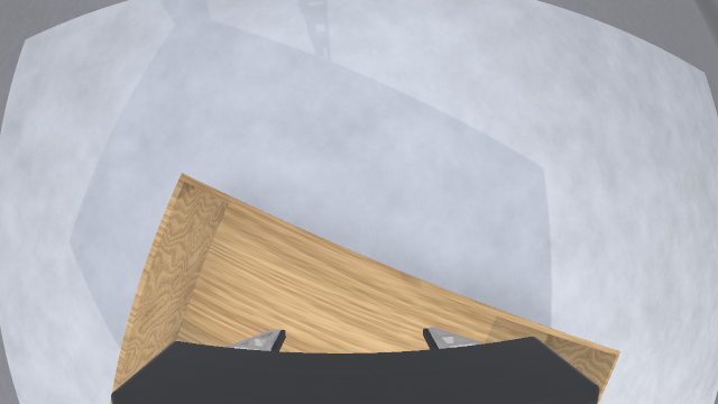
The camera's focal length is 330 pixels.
> Is the separation between the point at [16, 271] and the camera under 9 cm? Write 1 for yes and 0 for no.
0
> Is the separation between the point at [70, 236] and the camera under 46 cm? Write 1 for yes and 0 for no.
1
> Is the separation between the point at [662, 82] and the camera under 75 cm? Write 1 for yes and 0 for no.
1
